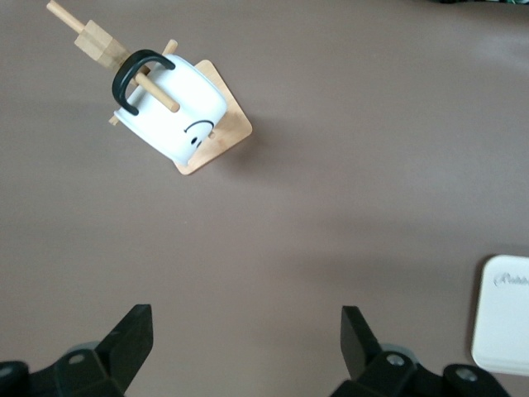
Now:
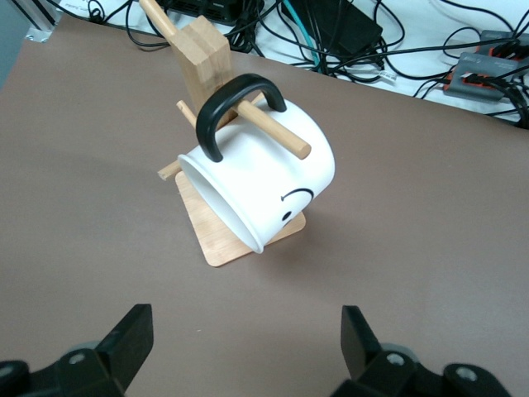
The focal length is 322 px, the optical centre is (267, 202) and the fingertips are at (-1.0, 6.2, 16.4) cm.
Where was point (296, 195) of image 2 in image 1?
[197, 126]
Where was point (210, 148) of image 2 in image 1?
[126, 108]
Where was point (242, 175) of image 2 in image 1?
[153, 122]
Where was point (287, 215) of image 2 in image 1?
[194, 140]
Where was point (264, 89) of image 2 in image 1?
[152, 60]
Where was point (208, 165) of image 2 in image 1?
[131, 118]
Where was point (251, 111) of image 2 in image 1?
[143, 82]
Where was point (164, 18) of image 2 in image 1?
[69, 17]
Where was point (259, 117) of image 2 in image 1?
[147, 86]
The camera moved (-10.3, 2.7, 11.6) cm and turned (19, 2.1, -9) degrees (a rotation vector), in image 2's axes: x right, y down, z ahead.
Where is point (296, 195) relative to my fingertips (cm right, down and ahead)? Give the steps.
In image 1: (197, 126)
Lens distortion: small
With the camera's turn undone = (197, 126) rotated by (-19, -2.1, 9) degrees = (191, 223)
Parallax in x = 191 - 296 = -105 px
Pixels from centre = 191 - 267 = -76 px
Depth = (focal length * move right - pixels from centre * move ahead) / parallax = (322 * (-10.3) - (-76) * 11.6) / (-105) = (-3316.6 - (-881.6)) / (-105) = -2435 / (-105) = 23.2 cm
Right of the camera = (x - centre x) * depth / focal length = (296 - 267) * 23.2 / 322 = 2.1 cm
Down from the camera = (y - centre y) * depth / focal length = (195 - 202) * 23.2 / 322 = -0.5 cm
From the fingertips = (right, down, depth) - fingertips = (2.1, -0.5, 23.2) - (-1.0, 6.2, 16.4) = (3.1, -6.7, 6.8) cm
If I closed now, would that point be between the fingertips? no
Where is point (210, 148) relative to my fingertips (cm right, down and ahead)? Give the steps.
In image 1: (126, 108)
Lens distortion: small
With the camera's turn undone = (126, 108) rotated by (-19, -2.1, 9) degrees = (127, 195)
Parallax in x = 127 - 210 = -83 px
Pixels from centre = 127 - 267 = -140 px
Depth = (focal length * move right - pixels from centre * move ahead) / parallax = (322 * (-10.3) - (-140) * 11.6) / (-83) = (-3316.6 - (-1624)) / (-83) = -1692.6 / (-83) = 20.4 cm
Right of the camera = (x - centre x) * depth / focal length = (210 - 267) * 20.4 / 322 = -3.6 cm
Down from the camera = (y - centre y) * depth / focal length = (148 - 202) * 20.4 / 322 = -3.4 cm
From the fingertips = (right, down, depth) - fingertips = (-3.6, -3.4, 20.4) - (-1.0, 6.2, 16.4) = (-2.6, -9.6, 4.0) cm
If I closed now, would that point be between the fingertips? no
